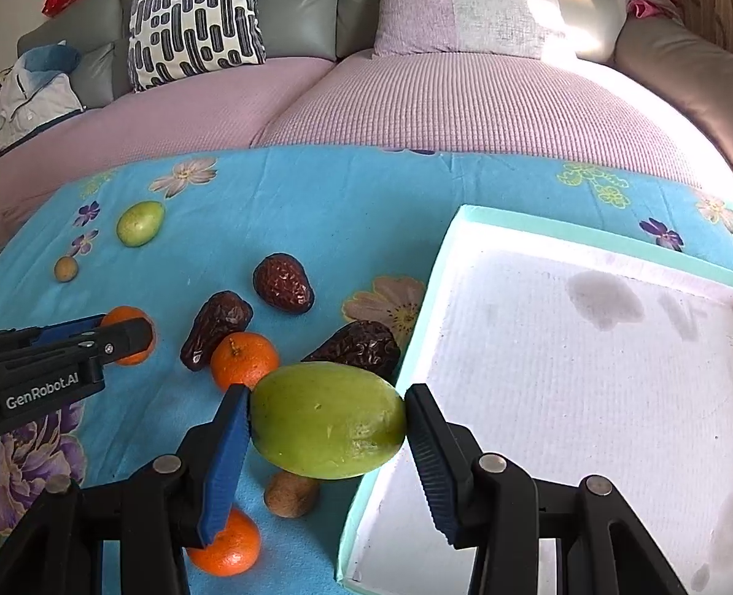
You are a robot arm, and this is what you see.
Can you tell how far the spot at (512,114) is from the camera?
40.0 cm
I need to know which is nearer the camera, the spot at (549,222) or the spot at (59,184).
the spot at (549,222)
Say the depth of the spot at (530,316).
21.6 cm
Which object, the spot at (72,290) or the spot at (357,533), has more distance to the camera?
the spot at (72,290)
